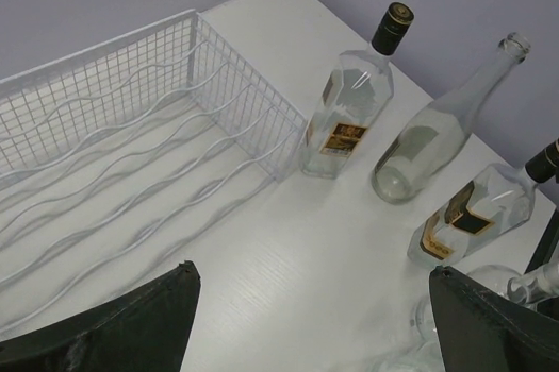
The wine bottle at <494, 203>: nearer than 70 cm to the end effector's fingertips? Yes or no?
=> Yes.
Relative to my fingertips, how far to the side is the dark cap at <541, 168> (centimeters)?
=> That's 22.6 cm right.
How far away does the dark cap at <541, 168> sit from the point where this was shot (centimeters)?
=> Its depth is about 43.6 cm.
